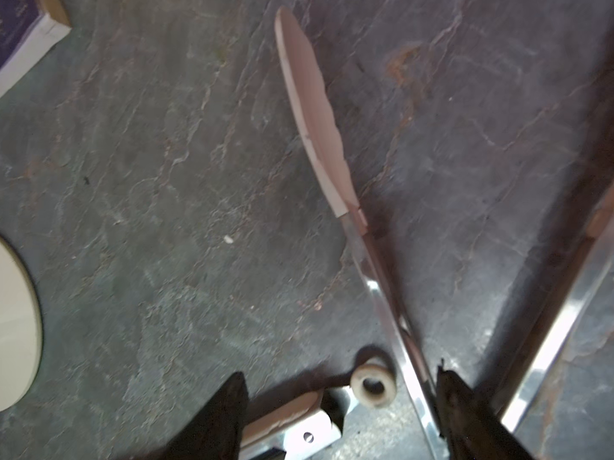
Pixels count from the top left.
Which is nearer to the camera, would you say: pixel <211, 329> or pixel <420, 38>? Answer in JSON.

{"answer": "pixel <420, 38>"}

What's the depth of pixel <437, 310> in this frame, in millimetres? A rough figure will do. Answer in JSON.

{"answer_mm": 141}

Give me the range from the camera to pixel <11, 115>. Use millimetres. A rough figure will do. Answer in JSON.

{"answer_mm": 228}

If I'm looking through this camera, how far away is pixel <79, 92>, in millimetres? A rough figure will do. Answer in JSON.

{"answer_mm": 207}

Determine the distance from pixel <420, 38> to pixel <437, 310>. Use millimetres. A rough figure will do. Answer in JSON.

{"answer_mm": 126}

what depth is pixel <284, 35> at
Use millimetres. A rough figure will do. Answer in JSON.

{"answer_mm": 125}

